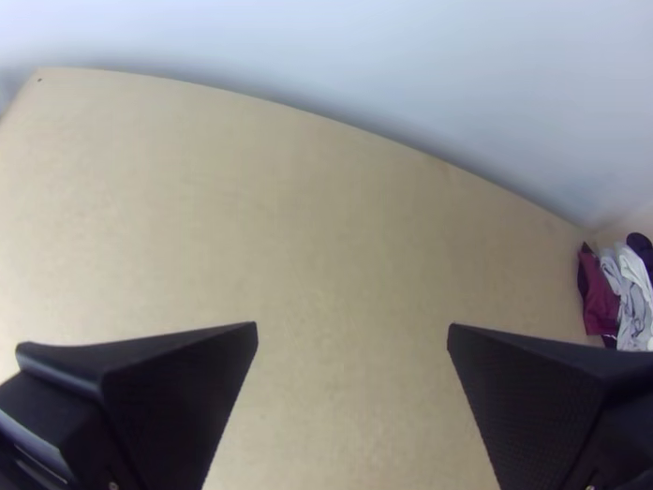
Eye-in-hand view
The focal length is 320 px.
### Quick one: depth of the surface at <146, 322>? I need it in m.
about 0.223 m

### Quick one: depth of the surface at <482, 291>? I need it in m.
about 0.382 m

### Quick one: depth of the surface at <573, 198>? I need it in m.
about 0.697 m

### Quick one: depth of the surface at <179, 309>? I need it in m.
about 0.238 m

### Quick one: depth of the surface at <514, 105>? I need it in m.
about 0.468 m

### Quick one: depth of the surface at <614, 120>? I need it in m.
about 0.432 m

